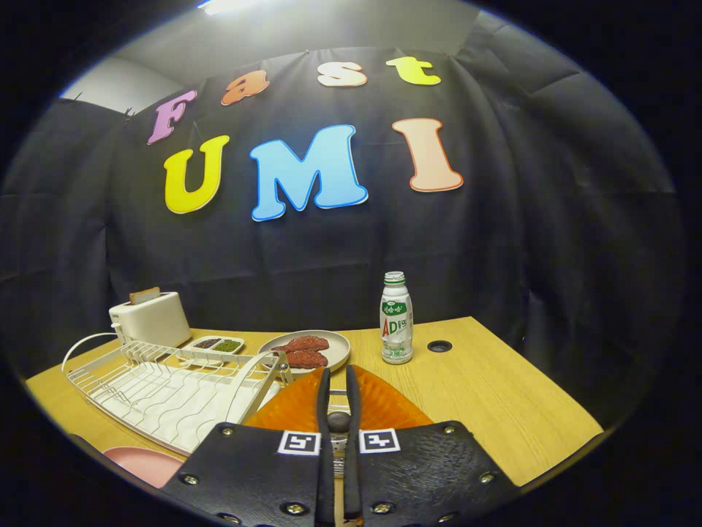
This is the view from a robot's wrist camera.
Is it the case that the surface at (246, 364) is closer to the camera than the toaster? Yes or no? Yes
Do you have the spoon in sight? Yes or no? No
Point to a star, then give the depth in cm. Not in frame
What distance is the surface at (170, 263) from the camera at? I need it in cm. 65.0cm
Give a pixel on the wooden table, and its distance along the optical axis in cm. (509, 402), 22.2cm
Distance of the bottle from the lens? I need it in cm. 39.3cm
